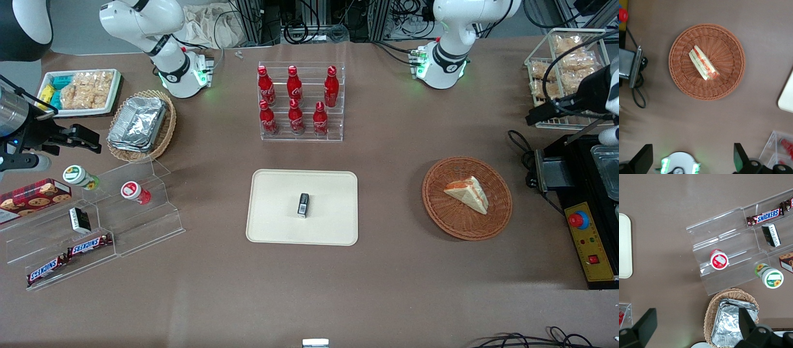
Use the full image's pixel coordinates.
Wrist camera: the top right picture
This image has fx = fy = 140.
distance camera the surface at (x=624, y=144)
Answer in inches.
28.5 in
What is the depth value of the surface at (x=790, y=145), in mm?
632 mm
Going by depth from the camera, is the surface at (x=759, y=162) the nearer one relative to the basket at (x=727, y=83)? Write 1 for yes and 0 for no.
1
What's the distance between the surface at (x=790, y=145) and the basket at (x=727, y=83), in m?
0.427 m
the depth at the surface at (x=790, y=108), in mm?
640 mm
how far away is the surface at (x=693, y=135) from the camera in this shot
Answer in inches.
27.5 in
